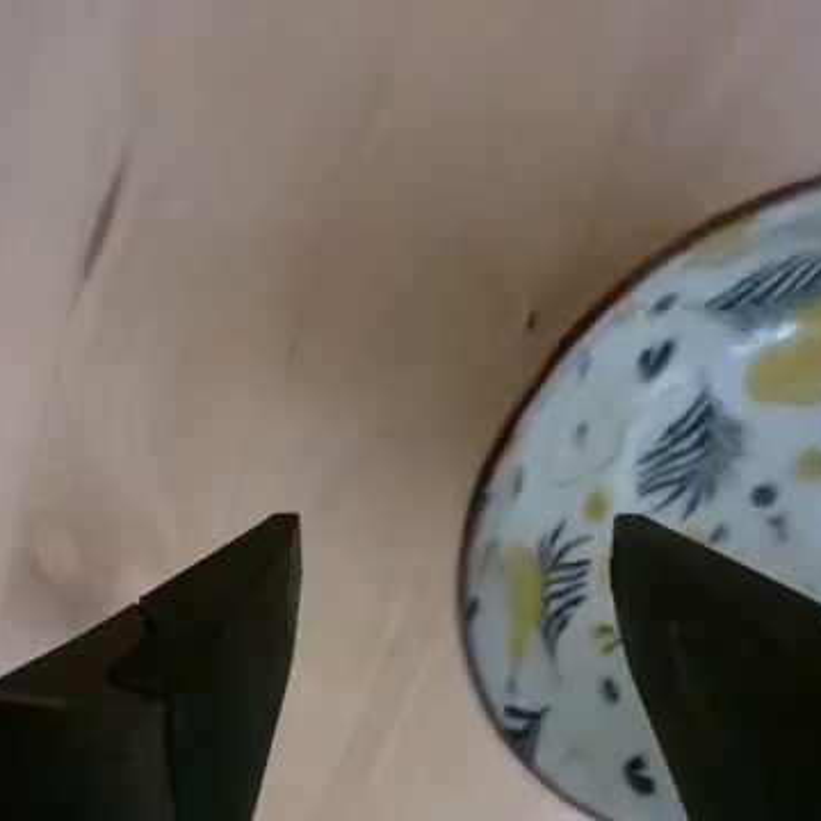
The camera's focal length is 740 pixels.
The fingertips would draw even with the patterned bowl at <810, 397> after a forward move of 4.8 centimeters.
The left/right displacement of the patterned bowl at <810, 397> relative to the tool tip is 8.2 centimeters right.
